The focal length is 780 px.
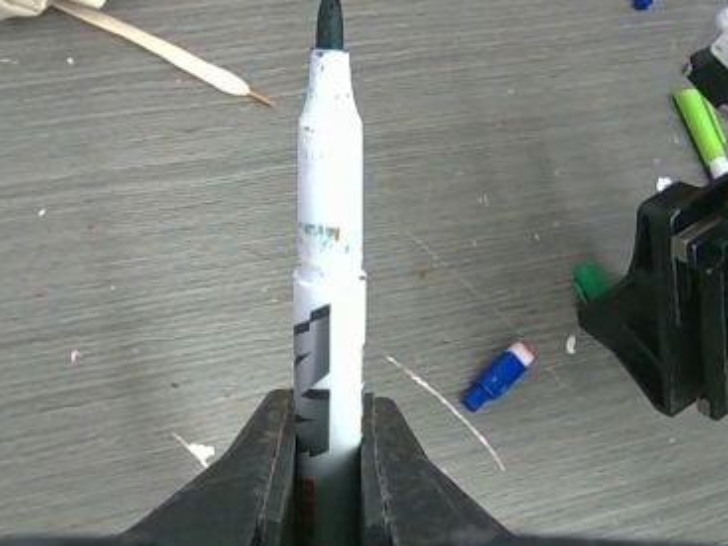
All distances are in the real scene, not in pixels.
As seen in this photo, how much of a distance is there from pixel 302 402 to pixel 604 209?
338 millimetres

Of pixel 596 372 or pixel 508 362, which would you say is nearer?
pixel 508 362

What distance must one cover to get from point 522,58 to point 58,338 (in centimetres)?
27.3

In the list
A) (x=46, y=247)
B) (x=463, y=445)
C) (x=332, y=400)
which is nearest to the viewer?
(x=332, y=400)

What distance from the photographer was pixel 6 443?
317 millimetres

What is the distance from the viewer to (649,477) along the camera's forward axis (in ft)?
1.281

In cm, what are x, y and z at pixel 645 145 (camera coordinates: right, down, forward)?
(15.2, -6.8, 42.9)

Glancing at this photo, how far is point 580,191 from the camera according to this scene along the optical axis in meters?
0.413

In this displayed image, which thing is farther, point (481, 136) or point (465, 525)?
point (481, 136)

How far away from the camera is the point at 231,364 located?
34.8 centimetres

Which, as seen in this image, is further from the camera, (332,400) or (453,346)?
(453,346)

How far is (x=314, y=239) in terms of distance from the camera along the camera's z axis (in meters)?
0.099

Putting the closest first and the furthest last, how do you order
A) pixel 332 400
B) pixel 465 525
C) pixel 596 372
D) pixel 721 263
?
pixel 465 525 < pixel 332 400 < pixel 721 263 < pixel 596 372

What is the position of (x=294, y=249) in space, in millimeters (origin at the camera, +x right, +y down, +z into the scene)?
(-33, -11, 366)

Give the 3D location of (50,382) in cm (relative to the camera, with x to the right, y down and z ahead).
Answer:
(-13.5, 4.7, 32.7)

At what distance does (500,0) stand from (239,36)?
0.143 m

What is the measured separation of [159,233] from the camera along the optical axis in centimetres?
35.2

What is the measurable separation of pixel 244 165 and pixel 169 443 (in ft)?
0.436

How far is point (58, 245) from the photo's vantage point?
339mm

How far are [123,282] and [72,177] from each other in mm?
53

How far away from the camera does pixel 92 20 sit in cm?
36.2

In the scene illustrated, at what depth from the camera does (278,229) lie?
367mm

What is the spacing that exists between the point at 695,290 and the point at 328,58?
0.241 m
